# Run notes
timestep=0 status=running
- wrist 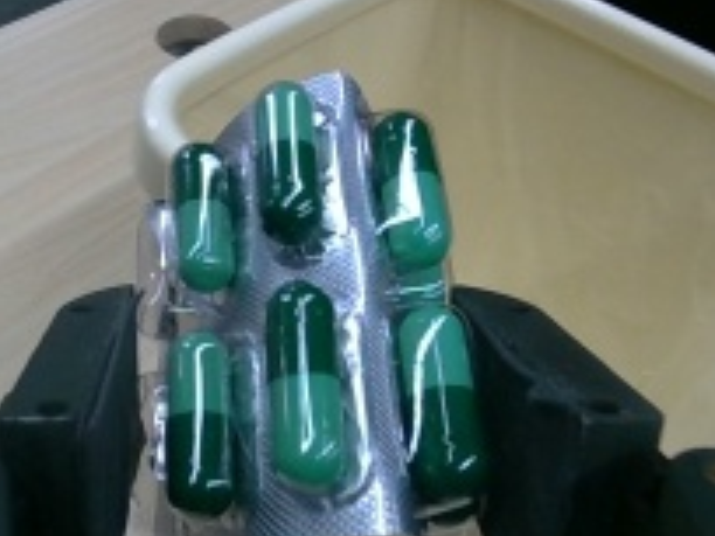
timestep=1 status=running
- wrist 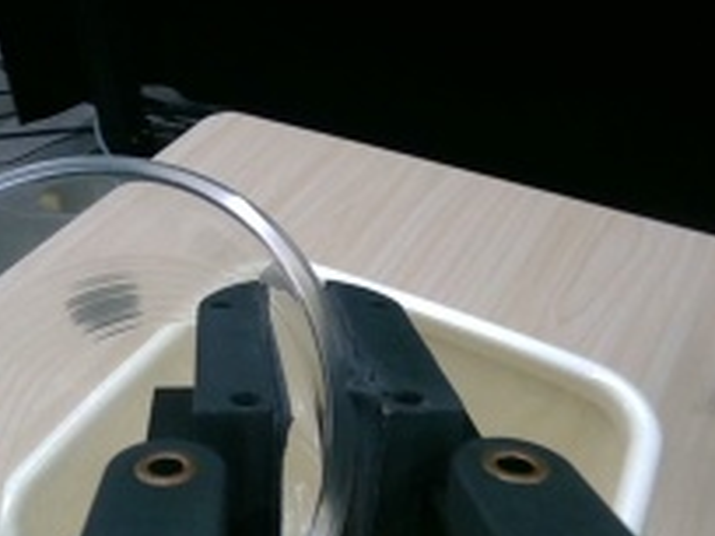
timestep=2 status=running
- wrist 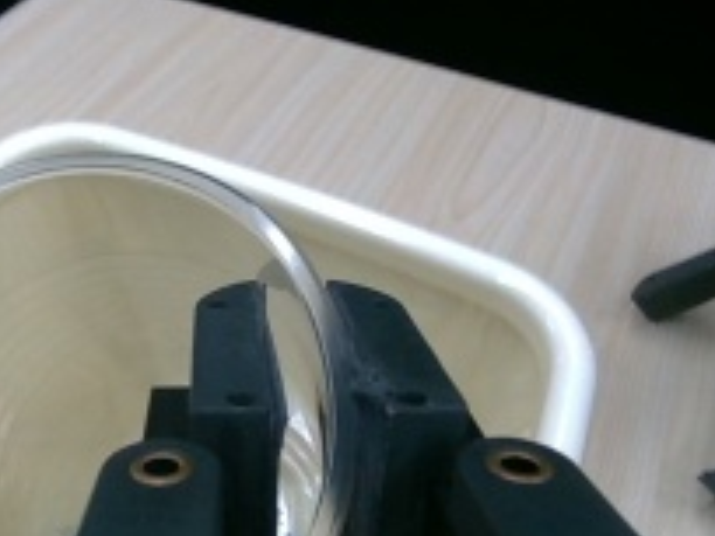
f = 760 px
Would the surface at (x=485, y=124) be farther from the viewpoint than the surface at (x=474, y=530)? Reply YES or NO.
YES
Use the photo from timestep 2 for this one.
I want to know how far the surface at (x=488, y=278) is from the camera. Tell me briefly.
Close to 18.0 centimeters.
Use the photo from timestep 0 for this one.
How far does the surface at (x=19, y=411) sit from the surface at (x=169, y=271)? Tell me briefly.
Close to 3.2 centimeters.
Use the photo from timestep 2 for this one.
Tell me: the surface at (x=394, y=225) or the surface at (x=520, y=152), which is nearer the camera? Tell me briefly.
The surface at (x=394, y=225), I think.
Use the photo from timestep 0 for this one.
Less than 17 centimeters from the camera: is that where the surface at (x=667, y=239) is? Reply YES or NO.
NO
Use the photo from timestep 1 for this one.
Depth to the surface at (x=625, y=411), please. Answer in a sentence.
I'd say 24.5 centimeters.
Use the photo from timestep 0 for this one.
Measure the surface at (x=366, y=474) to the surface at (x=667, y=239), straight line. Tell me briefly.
22.8 centimeters
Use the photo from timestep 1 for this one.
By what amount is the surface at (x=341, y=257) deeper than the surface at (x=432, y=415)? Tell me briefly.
By about 44.9 centimeters.
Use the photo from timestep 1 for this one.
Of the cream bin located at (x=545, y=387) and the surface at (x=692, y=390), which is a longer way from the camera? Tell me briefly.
The surface at (x=692, y=390).
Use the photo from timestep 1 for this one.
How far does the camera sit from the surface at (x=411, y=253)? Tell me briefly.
Roughly 53.3 centimeters.
